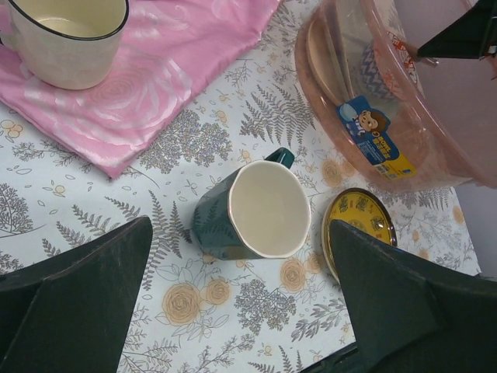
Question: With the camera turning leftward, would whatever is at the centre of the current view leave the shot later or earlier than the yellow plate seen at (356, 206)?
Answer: later

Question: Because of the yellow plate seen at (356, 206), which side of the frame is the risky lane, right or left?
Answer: right

